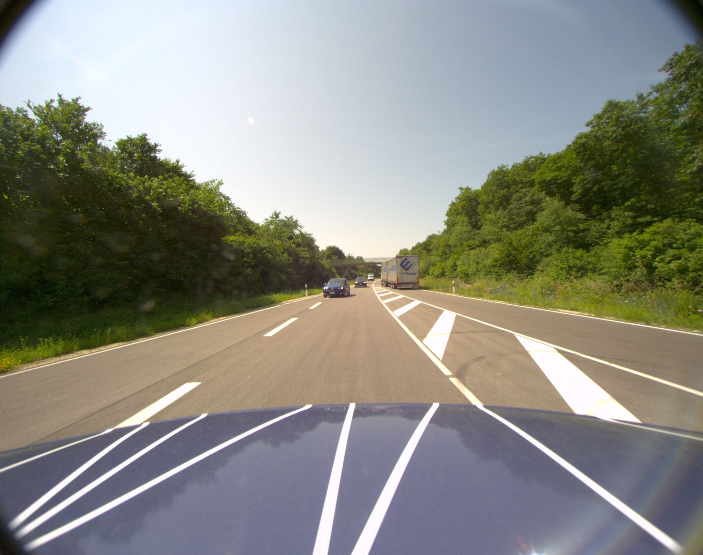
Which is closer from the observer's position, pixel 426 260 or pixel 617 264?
pixel 617 264

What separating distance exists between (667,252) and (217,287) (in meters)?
25.2

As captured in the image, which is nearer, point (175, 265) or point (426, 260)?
point (175, 265)

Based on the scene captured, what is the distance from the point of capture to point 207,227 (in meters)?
15.3

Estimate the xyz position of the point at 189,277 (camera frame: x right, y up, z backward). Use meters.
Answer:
(-9.73, 0.18, -14.68)

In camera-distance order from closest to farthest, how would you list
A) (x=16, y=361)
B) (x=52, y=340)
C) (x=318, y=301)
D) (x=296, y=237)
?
(x=16, y=361), (x=52, y=340), (x=318, y=301), (x=296, y=237)

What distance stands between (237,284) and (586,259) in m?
24.4

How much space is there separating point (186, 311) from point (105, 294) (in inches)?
130

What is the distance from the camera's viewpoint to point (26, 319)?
8.25m

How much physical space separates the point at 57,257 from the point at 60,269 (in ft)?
1.48

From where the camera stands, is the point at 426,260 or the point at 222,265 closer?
the point at 222,265

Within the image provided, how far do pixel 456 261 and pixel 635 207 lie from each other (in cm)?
1599

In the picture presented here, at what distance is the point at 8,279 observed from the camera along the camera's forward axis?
821 centimetres

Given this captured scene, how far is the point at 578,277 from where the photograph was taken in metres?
15.1

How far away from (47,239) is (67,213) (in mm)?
1414

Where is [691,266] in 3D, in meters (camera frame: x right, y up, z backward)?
(13.60, 0.55, -9.91)

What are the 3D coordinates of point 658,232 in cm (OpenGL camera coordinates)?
(1399, 216, -1128)

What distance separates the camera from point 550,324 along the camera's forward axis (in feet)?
26.0

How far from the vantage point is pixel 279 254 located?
81.2 ft

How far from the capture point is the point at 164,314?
1203 cm

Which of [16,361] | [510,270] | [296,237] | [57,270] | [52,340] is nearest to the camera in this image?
[16,361]

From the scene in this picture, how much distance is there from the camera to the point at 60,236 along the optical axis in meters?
9.53

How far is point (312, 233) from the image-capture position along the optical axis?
39.4 m
